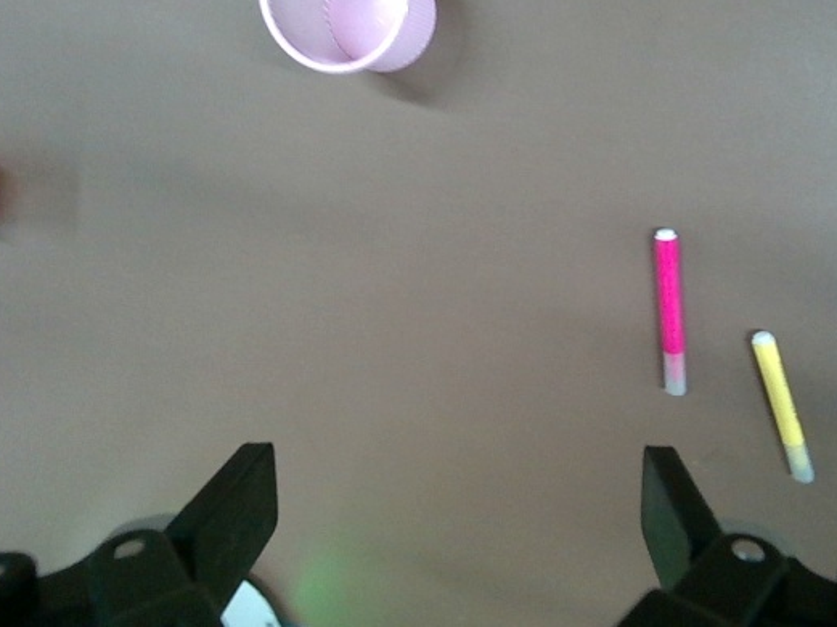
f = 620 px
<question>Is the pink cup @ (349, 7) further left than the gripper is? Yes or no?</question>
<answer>yes</answer>
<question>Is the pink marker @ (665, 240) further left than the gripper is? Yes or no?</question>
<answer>no</answer>
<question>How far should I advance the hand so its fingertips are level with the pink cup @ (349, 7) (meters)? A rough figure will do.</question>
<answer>0.30 meters</answer>
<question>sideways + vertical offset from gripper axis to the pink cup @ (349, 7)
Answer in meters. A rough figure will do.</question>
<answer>0.10 meters to the left, 0.21 meters up</answer>
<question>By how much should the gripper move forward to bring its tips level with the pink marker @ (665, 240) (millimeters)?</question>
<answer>297 millimeters</answer>
